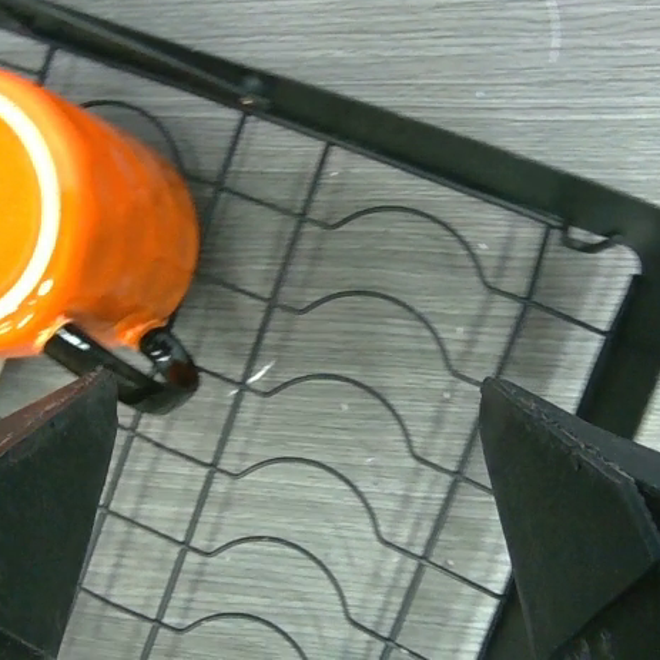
If you kept only the pixel columns with index above width / 2, would the orange mug near [10, 217] still be visible? no
When listing objects in order starting from the image's left edge, does the orange mug near [10, 217] come before or after the gripper? before
